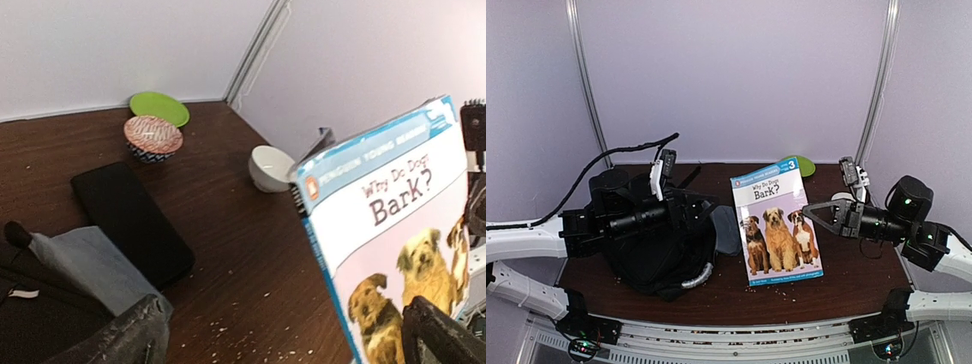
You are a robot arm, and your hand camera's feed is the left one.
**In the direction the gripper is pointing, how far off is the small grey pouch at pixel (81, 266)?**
The approach depth from the fingertips to the small grey pouch at pixel (81, 266) is about 112 mm.

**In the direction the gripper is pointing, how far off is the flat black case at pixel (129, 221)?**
The approach depth from the fingertips to the flat black case at pixel (129, 221) is about 239 mm.

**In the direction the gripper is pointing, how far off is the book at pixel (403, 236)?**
The approach depth from the fingertips to the book at pixel (403, 236) is about 77 mm.

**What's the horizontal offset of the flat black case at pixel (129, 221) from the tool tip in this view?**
The sideways correction needed to align the end effector with the flat black case at pixel (129, 221) is 221 mm to the left.

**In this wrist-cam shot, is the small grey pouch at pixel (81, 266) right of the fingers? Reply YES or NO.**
NO

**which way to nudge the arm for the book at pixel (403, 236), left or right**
Relative to the gripper, the book at pixel (403, 236) is on the right.

